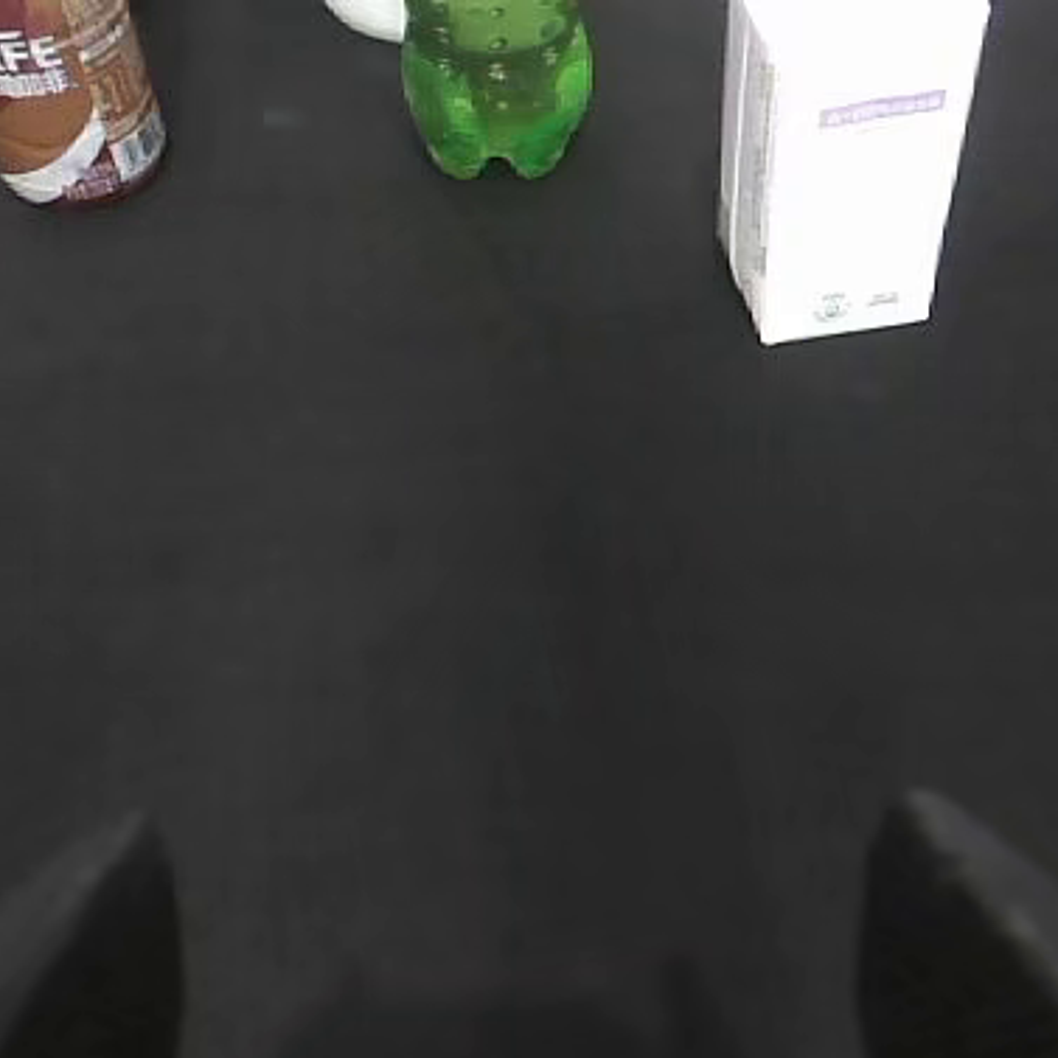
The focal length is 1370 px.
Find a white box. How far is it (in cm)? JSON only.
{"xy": [848, 91], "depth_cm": 32.7}
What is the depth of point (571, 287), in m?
0.399
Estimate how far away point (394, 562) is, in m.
0.345
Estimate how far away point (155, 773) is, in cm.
31.3
